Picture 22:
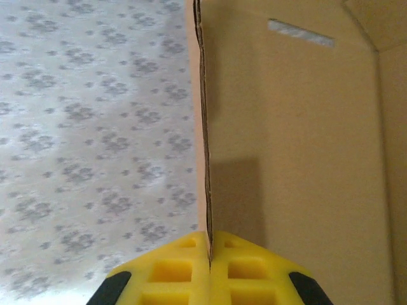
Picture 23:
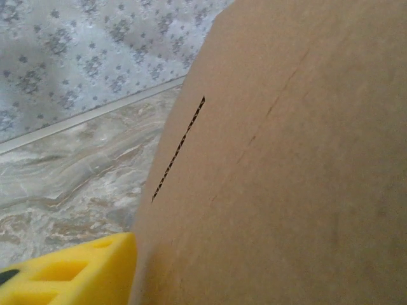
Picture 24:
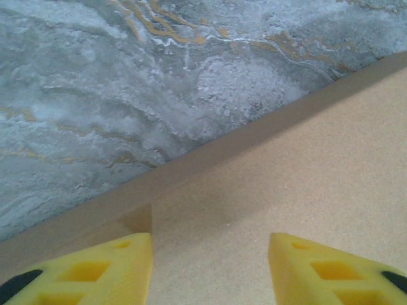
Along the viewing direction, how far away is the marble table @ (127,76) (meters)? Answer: 0.134 metres.
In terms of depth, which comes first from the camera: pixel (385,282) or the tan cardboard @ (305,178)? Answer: Pixel (385,282).
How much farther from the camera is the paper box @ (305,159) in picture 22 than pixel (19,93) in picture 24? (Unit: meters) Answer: 0.030 metres.
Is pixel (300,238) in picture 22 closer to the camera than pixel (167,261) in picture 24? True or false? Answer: False.
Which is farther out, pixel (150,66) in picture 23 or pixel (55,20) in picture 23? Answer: Pixel (150,66) in picture 23.
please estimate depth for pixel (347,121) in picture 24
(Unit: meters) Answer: 0.121 metres.
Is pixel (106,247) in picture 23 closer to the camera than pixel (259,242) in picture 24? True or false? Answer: True.
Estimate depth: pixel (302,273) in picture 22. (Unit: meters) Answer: 0.063 metres.
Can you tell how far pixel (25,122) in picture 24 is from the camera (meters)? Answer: 0.124 metres.
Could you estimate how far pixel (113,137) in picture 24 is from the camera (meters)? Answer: 0.137 metres.
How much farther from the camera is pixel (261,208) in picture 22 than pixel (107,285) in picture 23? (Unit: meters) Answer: 0.063 metres.
